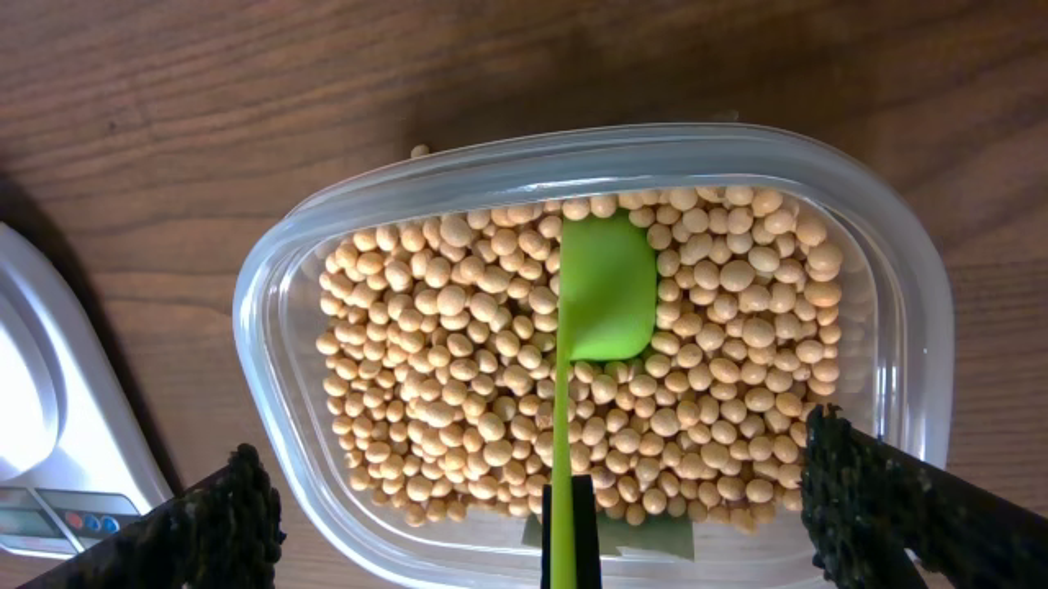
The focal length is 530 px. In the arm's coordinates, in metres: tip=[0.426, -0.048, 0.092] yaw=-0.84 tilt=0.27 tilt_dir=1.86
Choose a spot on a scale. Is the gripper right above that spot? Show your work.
Scale: pixel (82, 480)
Spot straight below the gripper: (566, 365)
Gap right in the picture ≈ -0.252 m
Gap up in the picture ≈ -0.115 m
Picture right, in the arm's axes = (cos(yaw), sin(yaw)) = (cos(-0.84), sin(-0.84)) = (0.667, -0.745)
Picture up, in the arm's axes = (-sin(yaw), cos(yaw)) = (0.745, 0.667)
Move = gap right × picture right + gap up × picture up = -0.252 × (0.667, -0.745) + (-0.115) × (0.745, 0.667) = (-0.254, 0.111) m
New position = tip + move = (0.426, -0.048) + (-0.254, 0.111) = (0.172, 0.063) m
Length of the move = √((-0.254)² + 0.111²) = 0.277 m
Lined up (within 0.02 m)? 0.277 ≥ 0.02, so no
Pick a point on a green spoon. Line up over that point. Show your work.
Green spoon: pixel (609, 277)
Spot straight below the gripper: (566, 365)
Gap right in the picture ≈ 0.011 m
Gap up in the picture ≈ 0.025 m
Picture right, in the arm's axes = (cos(yaw), sin(yaw)) = (cos(-0.84), sin(-0.84)) = (0.667, -0.745)
Picture up, in the arm's axes = (-sin(yaw), cos(yaw)) = (0.745, 0.667)
Move = gap right × picture right + gap up × picture up = 0.011 × (0.667, -0.745) + 0.025 × (0.745, 0.667) = (0.026, 0.008) m
New position = tip + move = (0.426, -0.048) + (0.026, 0.008) = (0.452, -0.040) m
Length of the move = √(0.026² + 0.008²) = 0.027 m
Lined up already (within 0.02 m)? 0.027 ≥ 0.02, so no
